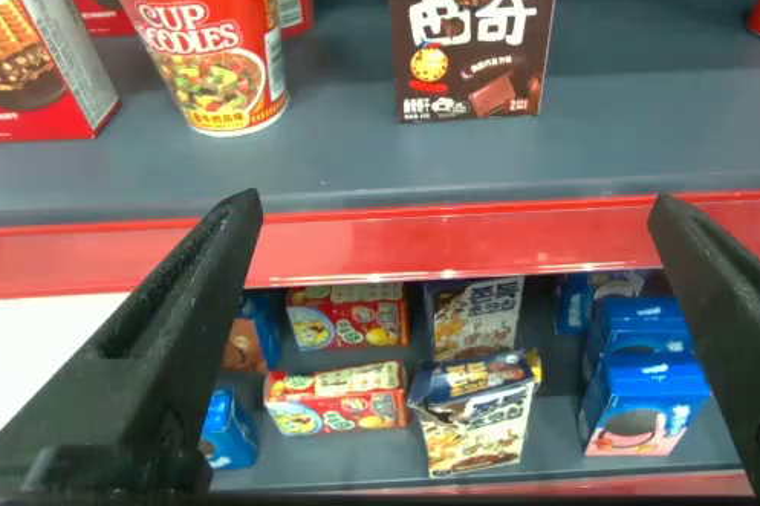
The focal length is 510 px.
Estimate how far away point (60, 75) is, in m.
0.291
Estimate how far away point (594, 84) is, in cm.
35.4
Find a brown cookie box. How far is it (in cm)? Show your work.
Position in the image: (471, 2)
Edges: (393, 38), (548, 38)
Span in pixels = 548 - 393 = 155 px
Physical span ≈ 8.8 cm
Depth = focal length × physical span / span in pixels = 510 × 8.8 / 155 = 29.0 cm
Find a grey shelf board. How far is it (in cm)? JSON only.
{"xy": [693, 107], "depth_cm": 32.9}
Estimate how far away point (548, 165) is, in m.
0.284
